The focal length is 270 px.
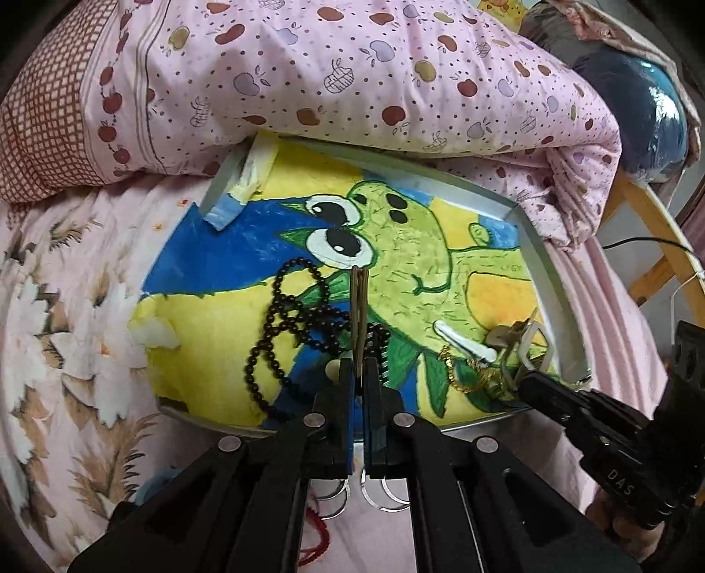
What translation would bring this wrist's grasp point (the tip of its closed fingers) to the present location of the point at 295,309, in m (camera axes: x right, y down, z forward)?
(-0.038, -0.027, 0.046)

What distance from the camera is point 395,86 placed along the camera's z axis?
0.155 meters

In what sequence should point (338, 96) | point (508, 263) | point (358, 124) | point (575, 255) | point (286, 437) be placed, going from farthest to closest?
1. point (575, 255)
2. point (508, 263)
3. point (358, 124)
4. point (338, 96)
5. point (286, 437)

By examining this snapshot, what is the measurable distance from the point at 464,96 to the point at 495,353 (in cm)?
21.5

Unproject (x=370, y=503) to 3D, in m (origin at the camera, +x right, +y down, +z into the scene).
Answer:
(0.010, 0.119, 0.124)

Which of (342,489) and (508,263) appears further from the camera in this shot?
(508,263)

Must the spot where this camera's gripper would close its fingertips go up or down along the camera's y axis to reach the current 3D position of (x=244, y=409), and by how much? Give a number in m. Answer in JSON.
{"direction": "down", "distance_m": 0.028}

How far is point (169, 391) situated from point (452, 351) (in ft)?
0.617

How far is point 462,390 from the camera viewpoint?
17.9cm

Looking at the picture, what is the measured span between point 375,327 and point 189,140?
20.1 centimetres

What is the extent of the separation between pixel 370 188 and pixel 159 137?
0.674ft

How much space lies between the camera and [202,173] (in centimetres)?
20.9

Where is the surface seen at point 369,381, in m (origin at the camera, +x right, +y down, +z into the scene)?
(0.006, 0.033, 0.102)

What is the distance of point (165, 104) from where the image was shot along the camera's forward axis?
0.113m

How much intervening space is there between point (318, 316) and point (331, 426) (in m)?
0.105

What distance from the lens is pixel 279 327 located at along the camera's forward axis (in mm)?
167

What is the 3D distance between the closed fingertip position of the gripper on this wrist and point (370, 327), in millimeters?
57

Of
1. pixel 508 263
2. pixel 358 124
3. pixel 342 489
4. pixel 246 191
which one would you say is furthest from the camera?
pixel 508 263

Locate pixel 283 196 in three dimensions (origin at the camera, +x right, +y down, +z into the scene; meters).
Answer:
(-0.064, -0.092, 0.229)

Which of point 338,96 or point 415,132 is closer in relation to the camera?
point 338,96

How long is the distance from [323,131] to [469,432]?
254 millimetres

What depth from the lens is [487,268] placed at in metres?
0.259

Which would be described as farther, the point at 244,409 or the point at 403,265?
the point at 403,265

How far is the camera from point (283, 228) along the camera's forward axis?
0.692ft

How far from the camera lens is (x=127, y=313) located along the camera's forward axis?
13.7cm

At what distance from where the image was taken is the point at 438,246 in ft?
0.825

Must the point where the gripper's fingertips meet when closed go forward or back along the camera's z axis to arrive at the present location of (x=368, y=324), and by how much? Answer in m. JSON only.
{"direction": "forward", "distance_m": 0.055}
